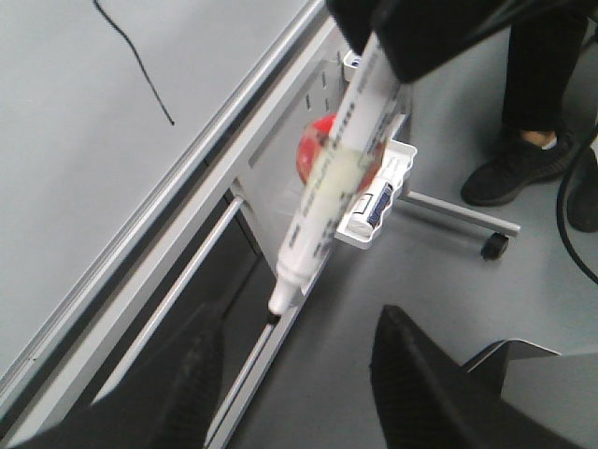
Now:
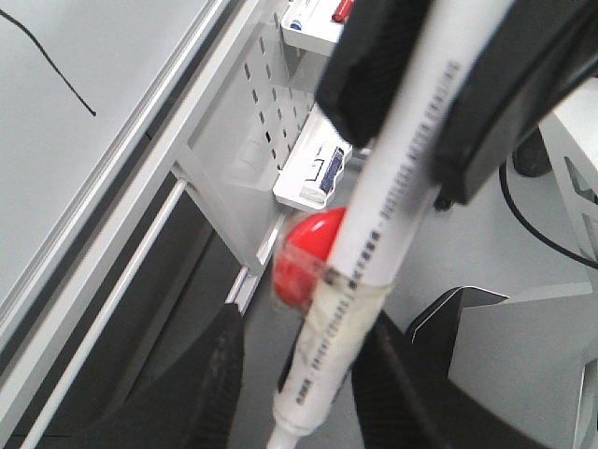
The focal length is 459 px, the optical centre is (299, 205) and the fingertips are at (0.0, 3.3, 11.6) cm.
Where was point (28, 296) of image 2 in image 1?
[104, 274]
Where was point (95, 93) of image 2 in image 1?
[176, 106]
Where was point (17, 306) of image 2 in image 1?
[94, 280]
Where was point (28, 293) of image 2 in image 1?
[104, 270]
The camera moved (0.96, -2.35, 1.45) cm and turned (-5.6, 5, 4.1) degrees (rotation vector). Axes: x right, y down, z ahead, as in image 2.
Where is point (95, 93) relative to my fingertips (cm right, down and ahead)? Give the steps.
Same point in image 1: (176, 106)
Lens distortion: small
Corrected for the turn = (176, 106) rotated by (5.6, -5, -4.1) degrees = (119, 65)
Shift in y = 65 - 93 = -28 px
Pixels from centre = 65 - 205 = -140 px
Depth = (focal length * move down - pixels from centre * move ahead) / shift = (459 * (-2.35) - (-140) * 1.45) / (-28) = (-1078.65 - (-203)) / (-28) = -875.65 / (-28) = 31.3 cm
Right of the camera: about -13.7 cm
Down from the camera: about -7.6 cm
From the fingertips = (right, down, depth) - fingertips = (-13.7, -7.6, 31.3) - (0.0, 3.3, 11.6) = (-13.7, -10.9, 19.7) cm
Between the fingers? no
